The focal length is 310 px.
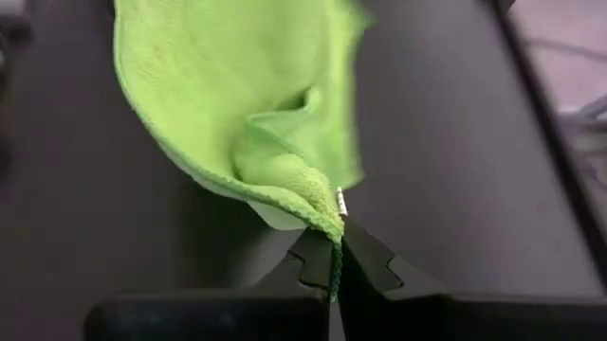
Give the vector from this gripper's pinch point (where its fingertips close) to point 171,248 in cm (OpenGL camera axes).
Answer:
(-13.3, -5.2, -17.3)

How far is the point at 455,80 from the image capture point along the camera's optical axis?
490 millimetres

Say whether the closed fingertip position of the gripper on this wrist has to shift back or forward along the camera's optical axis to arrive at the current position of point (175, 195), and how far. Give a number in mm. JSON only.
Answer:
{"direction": "forward", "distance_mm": 191}

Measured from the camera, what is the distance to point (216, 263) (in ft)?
0.944

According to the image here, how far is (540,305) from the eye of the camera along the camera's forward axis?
34 mm

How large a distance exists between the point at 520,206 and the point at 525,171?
0.063m

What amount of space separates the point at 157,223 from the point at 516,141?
0.514 m

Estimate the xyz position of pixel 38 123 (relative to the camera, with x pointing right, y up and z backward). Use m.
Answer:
(-0.252, 0.046, -0.288)

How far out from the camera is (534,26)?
2487 mm

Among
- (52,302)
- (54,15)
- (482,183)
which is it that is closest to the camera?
(52,302)

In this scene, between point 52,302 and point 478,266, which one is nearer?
point 52,302

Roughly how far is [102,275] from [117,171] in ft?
0.310

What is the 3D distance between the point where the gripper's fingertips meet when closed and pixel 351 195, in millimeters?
251

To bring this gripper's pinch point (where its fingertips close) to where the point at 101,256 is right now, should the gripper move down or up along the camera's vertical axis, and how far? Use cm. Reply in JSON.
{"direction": "down", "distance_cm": 5.5}

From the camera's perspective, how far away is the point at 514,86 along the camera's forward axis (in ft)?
1.735

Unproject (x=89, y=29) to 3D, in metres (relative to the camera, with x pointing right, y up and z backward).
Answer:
(-0.239, 0.159, -0.340)

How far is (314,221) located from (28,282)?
0.279 meters

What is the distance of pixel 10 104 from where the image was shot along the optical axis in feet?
0.943

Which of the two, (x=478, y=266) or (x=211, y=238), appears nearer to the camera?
(x=211, y=238)

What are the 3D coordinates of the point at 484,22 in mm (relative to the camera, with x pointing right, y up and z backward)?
(345, 286, -582)

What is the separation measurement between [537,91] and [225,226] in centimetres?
57.0

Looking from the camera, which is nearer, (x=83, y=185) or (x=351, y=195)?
(x=83, y=185)

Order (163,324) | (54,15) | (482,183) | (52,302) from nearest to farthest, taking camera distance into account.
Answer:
1. (163,324)
2. (52,302)
3. (54,15)
4. (482,183)

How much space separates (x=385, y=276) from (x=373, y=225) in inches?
11.64

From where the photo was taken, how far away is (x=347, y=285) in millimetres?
78

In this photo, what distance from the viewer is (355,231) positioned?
8.8cm

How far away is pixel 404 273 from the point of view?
0.211ft
